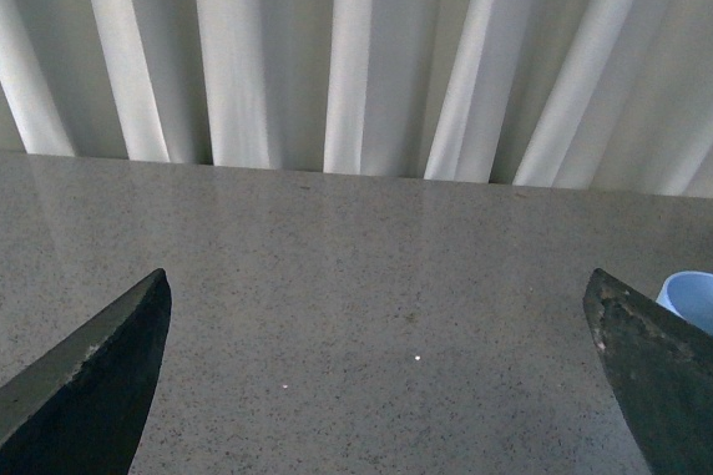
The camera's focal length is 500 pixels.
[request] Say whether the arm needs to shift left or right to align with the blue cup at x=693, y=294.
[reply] right
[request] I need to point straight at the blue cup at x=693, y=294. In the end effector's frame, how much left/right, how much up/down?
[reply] 268 millimeters right and 188 millimeters down
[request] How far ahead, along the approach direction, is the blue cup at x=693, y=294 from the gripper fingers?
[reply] 200 millimeters
